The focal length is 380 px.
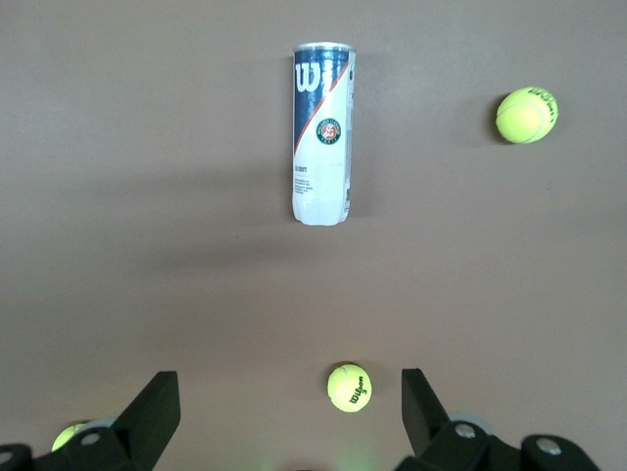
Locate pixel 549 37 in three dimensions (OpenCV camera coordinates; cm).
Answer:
(29.3, -25.0, 47.2)

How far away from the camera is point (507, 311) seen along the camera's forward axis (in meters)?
0.584

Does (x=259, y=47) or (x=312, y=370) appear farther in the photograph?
(x=312, y=370)

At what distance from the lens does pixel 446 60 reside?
18.93 inches

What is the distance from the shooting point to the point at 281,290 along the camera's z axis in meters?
0.576

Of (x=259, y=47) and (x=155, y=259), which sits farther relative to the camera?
(x=155, y=259)

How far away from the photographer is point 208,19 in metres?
0.468

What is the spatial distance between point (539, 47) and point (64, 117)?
0.625 metres

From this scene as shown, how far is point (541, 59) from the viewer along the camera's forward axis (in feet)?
1.572

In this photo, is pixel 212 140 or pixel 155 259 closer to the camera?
pixel 212 140

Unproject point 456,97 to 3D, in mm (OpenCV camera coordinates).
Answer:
(184, -182, 494)

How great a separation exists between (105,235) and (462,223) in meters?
0.519

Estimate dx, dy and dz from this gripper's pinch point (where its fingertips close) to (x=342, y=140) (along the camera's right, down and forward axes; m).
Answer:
(0.042, -0.174, 0.286)

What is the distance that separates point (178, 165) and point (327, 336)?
33.7cm

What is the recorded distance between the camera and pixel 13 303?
58.3 cm

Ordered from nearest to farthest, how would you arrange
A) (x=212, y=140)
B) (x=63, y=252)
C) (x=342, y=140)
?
(x=342, y=140) → (x=212, y=140) → (x=63, y=252)

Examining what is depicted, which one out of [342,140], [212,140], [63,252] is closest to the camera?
[342,140]

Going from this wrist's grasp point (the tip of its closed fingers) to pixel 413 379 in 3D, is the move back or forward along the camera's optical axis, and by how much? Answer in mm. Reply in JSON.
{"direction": "back", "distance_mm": 25}

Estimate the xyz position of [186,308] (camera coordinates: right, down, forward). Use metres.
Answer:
(-0.199, 0.110, 0.584)

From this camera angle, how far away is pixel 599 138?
507 millimetres

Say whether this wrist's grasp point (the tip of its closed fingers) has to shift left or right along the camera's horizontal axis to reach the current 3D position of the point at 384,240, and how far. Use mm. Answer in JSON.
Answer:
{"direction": "right", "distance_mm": 111}

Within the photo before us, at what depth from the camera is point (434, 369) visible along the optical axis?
0.615m

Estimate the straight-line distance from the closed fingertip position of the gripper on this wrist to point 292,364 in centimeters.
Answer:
47.3

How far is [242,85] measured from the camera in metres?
0.492

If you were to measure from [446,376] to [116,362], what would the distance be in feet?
1.772

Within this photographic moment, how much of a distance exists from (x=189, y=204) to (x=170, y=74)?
0.565ft

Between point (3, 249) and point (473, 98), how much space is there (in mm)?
702
